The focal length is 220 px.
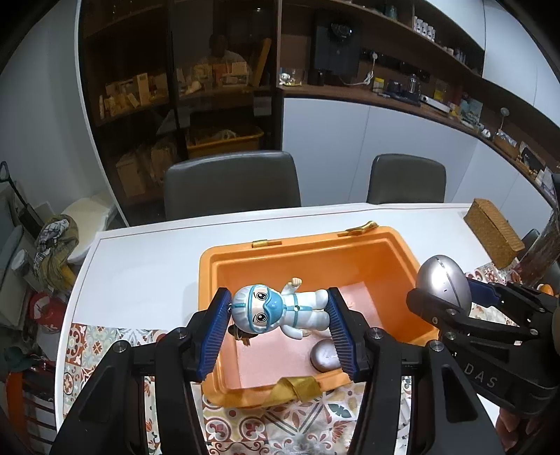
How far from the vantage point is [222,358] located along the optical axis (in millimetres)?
200

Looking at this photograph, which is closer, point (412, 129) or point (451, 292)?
point (451, 292)

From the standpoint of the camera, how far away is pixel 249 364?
29.2 centimetres

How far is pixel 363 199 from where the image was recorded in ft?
3.731

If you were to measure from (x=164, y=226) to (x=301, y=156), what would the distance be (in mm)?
628

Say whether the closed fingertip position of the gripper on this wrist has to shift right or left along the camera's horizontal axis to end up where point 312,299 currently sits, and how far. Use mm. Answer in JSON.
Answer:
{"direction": "right", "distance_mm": 19}

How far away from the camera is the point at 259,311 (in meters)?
0.096

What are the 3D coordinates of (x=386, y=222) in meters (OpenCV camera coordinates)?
(0.303, -0.043, 0.544)

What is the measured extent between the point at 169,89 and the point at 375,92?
3.774ft

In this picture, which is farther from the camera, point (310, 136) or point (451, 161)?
point (451, 161)

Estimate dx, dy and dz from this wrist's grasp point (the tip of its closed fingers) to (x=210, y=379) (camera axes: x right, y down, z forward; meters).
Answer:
(-0.063, 0.098, 0.033)

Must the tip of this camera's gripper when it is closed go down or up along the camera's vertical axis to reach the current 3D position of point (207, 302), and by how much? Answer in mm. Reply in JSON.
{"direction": "down", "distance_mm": 37}

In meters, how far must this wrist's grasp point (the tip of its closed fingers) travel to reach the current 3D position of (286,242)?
0.160

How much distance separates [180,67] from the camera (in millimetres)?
754

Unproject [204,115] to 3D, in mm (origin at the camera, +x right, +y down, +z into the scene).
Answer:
(-410, -690, 1019)

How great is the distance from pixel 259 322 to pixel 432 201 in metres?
0.822

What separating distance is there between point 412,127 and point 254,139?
82.0 cm

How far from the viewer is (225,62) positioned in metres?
0.739

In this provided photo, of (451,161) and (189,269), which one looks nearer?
(189,269)

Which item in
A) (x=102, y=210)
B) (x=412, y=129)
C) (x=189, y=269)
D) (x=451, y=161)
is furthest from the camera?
(x=451, y=161)

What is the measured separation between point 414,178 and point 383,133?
0.405 metres

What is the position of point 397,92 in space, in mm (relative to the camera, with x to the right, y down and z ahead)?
(708, -864, 909)

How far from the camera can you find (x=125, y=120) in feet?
2.705

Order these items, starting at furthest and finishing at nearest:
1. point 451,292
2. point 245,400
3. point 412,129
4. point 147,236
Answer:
point 412,129, point 147,236, point 245,400, point 451,292

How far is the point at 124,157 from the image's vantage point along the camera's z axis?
867mm

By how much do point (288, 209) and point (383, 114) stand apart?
71.4cm

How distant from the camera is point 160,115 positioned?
1174mm
